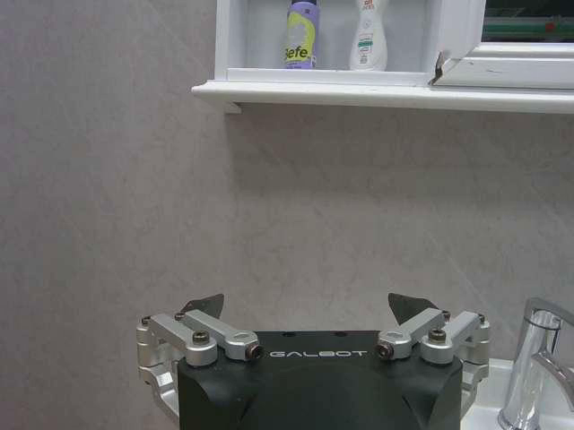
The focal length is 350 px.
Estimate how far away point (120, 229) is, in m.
0.592
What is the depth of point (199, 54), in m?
0.538
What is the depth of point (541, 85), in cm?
39.2
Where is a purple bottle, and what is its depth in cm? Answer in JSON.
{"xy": [303, 47], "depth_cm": 45.0}
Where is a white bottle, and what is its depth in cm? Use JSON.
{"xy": [369, 54], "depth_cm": 43.6}
